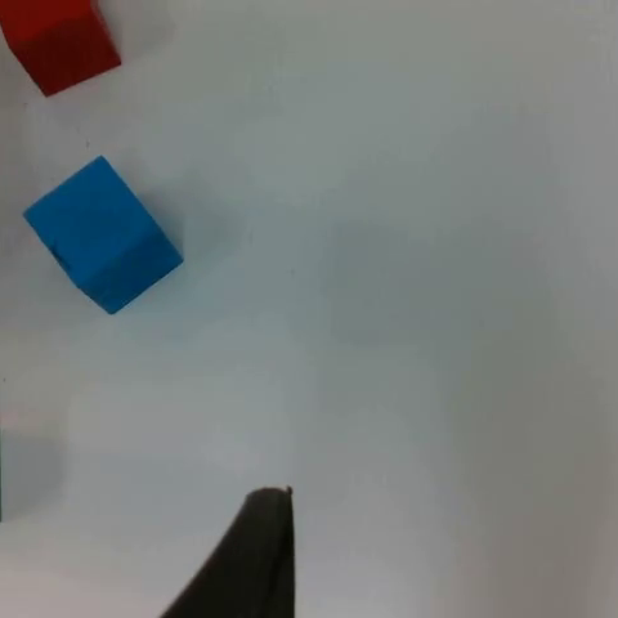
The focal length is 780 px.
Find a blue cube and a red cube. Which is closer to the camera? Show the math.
Blue cube: pixel (97, 228), depth ≈ 38.0 cm
Red cube: pixel (59, 39), depth ≈ 42.3 cm
Compare the depths: 38.0 < 42.3
Closer to the camera: blue cube
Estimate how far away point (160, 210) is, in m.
0.435
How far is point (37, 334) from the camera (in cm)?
42.2
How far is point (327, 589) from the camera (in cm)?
37.6
